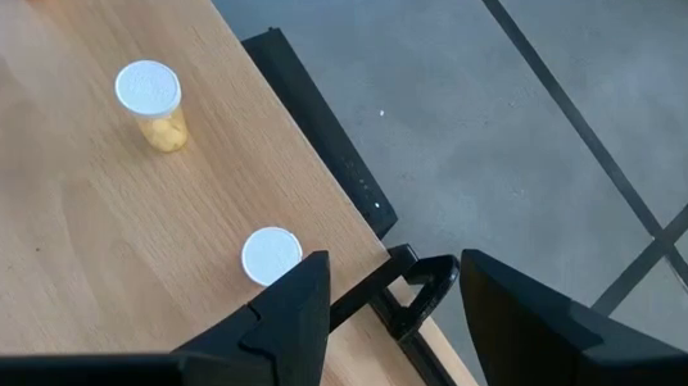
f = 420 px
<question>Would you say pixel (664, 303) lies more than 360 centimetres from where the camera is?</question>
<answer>no</answer>
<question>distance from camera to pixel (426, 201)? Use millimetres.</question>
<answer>about 1400 millimetres</answer>
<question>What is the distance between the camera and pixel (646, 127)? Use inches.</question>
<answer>about 69.0 inches</answer>
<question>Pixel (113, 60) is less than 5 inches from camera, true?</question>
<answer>no</answer>
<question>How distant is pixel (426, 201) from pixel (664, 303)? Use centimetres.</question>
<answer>about 107.2 centimetres</answer>
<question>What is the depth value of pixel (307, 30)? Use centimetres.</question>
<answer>about 143.5 centimetres</answer>
